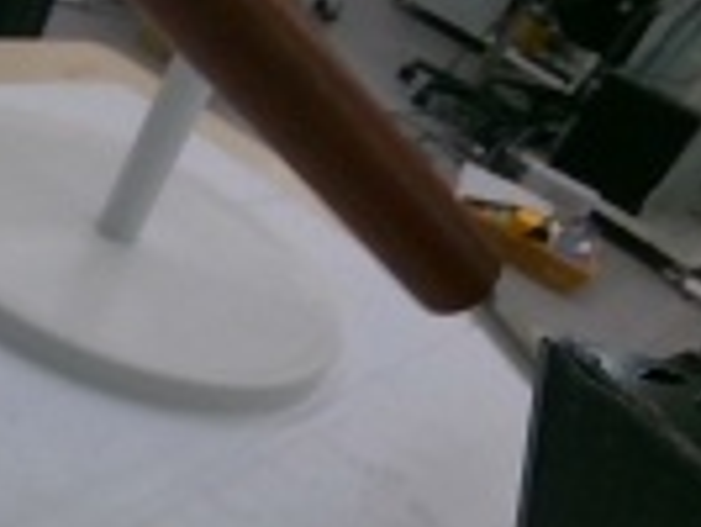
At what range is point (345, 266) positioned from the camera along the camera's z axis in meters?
0.60

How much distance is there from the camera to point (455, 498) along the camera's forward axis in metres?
0.45

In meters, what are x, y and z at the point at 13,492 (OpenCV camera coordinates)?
(-0.096, 0.066, 0.316)

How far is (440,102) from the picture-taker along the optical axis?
3993mm

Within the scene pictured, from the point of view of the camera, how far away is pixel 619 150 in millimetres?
3634

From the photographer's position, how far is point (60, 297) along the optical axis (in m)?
0.40

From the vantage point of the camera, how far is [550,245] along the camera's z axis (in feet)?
9.58

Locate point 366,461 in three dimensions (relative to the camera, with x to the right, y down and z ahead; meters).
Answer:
(0.005, 0.074, 0.436)

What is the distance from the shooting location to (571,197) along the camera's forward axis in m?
3.31

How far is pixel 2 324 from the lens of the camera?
1.243 feet

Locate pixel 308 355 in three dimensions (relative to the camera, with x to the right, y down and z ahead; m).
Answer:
(-0.018, 0.037, 0.462)

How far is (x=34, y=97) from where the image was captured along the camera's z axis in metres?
0.59

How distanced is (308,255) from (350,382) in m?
0.11
